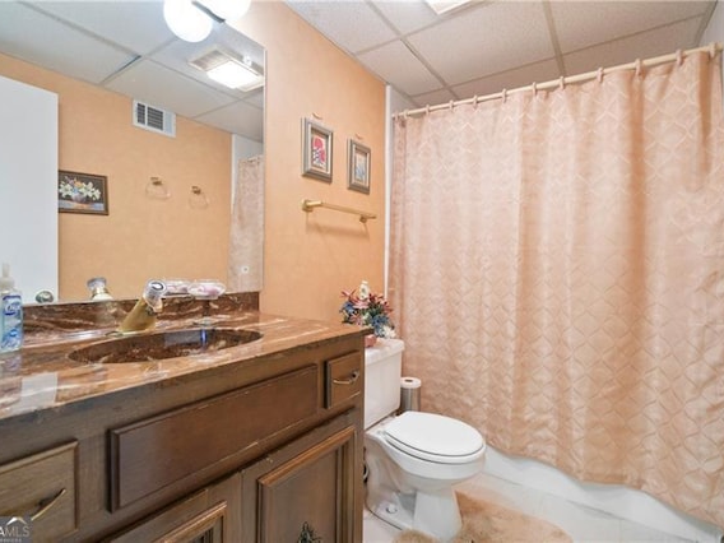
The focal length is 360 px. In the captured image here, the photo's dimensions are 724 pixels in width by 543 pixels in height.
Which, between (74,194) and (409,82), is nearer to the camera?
(74,194)

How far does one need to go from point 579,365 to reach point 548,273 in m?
0.46

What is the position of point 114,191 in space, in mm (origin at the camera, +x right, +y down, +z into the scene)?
(-735, -236, 1074)

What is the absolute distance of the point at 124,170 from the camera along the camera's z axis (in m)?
1.10

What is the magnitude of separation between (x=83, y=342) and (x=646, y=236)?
6.95 ft

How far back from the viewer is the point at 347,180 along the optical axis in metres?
1.97

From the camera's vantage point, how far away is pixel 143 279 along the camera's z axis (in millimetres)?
1148

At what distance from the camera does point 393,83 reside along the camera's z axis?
2248mm

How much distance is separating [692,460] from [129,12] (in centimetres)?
265

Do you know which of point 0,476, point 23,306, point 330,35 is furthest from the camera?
point 330,35

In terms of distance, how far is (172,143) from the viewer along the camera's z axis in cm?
124

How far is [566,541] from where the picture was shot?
1529 millimetres

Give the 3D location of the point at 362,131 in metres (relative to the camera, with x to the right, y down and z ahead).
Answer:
(0.00, -0.80, 2.08)

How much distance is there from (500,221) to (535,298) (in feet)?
1.45

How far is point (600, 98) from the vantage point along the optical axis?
5.63 ft

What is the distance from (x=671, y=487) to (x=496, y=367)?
823 mm

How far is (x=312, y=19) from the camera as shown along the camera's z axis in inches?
65.8

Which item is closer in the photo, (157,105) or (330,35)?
(157,105)

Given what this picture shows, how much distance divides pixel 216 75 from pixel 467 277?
5.00ft

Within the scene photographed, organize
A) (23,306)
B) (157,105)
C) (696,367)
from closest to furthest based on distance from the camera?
1. (23,306)
2. (157,105)
3. (696,367)

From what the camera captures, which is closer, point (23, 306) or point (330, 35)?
point (23, 306)

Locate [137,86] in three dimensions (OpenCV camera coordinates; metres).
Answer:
(-0.70, -0.58, 1.14)

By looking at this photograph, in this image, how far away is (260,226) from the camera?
1.51m
